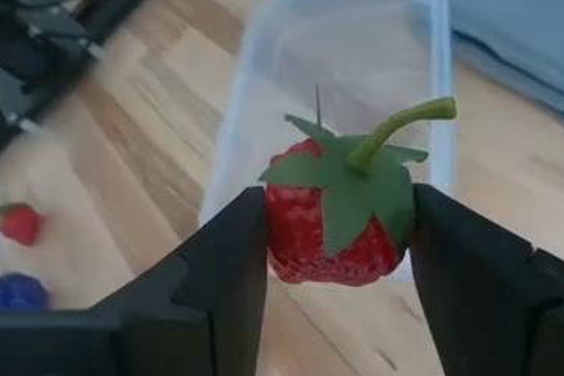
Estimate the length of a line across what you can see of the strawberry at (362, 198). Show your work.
Physical size ≈ 2.9 cm
Edge pixels: (356, 136), (372, 281)
Size in pixels = sqrt((372 - 356)^2 + (281 - 136)^2) = 146 px
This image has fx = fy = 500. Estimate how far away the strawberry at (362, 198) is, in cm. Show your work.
Distance = focal length * physical size / size in pixels = 500 * 2.9 / 146 = 9.9 cm
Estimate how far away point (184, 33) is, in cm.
49.3
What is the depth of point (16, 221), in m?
0.43
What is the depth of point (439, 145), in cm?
21.9
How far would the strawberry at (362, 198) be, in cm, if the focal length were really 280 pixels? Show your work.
Distance = focal length * physical size / size in pixels = 280 * 2.9 / 146 = 5.6 cm
